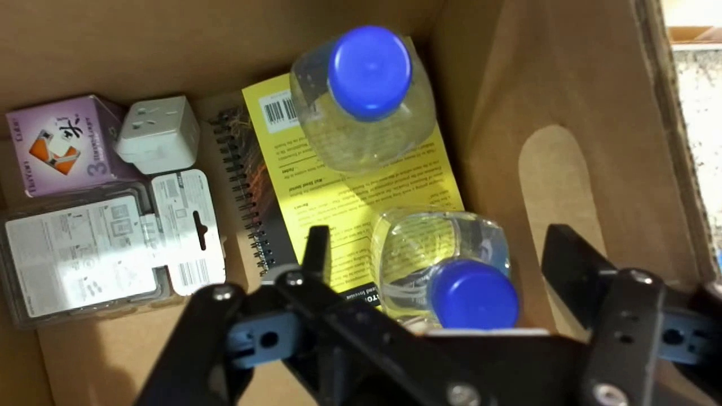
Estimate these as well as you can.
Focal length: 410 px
Estimate the extra distance from the camera to the blister pack @ 84,253 compared with pixel 371,323.
24.0 centimetres
Which is closer to where the photo was taken from, the white adapter @ 161,135 or pixel 699,206?
pixel 699,206
Depth of the purple carton @ 61,144 from the viewer?
28.8 centimetres
depth of pixel 65,254
33.1 centimetres
Need depth of pixel 643,246 from the camera.
13.7 centimetres
Compare the depth of pixel 646,286 and the yellow book @ 316,186. Which is farther?
the yellow book @ 316,186
